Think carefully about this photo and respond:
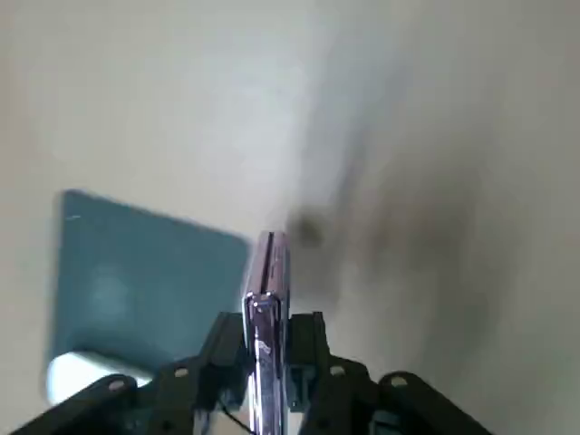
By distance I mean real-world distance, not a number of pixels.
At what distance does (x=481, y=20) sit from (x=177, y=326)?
314 mm

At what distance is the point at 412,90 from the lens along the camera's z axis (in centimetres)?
23.3

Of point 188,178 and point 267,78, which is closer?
point 267,78

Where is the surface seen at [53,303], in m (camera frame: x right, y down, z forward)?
(-0.206, 0.071, 0.299)

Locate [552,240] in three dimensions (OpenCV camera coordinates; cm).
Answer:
(18.5, 1.4, 24.8)

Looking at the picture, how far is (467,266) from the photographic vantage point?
258 millimetres

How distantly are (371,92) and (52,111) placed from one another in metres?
0.235

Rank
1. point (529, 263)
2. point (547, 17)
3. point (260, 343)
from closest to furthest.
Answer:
1. point (260, 343)
2. point (547, 17)
3. point (529, 263)

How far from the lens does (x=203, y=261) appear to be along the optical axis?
0.276m

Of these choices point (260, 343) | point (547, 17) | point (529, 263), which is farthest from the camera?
point (529, 263)

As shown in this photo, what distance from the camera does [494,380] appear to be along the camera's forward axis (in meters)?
0.277

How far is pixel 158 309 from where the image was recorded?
290 millimetres

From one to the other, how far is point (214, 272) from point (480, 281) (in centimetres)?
20.3

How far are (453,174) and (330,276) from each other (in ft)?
0.378

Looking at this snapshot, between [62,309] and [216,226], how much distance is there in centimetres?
16.0

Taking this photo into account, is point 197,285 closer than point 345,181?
No

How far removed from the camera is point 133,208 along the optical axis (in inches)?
10.70

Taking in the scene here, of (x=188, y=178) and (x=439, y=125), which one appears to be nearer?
(x=439, y=125)

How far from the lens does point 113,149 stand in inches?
10.34

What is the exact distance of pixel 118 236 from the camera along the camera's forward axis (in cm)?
27.8

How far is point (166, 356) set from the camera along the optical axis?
300mm

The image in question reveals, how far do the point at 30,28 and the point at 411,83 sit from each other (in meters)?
0.270

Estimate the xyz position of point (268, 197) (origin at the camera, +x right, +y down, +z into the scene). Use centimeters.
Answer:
(-1.8, -1.8, 26.0)
